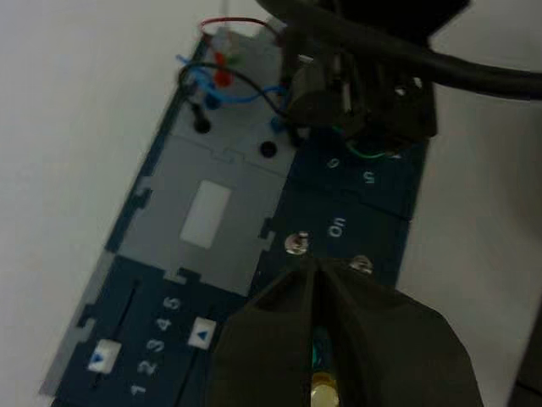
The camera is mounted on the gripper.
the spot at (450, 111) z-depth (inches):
16.5
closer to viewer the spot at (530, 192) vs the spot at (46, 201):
spot at (46, 201)
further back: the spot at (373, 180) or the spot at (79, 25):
spot at (79, 25)
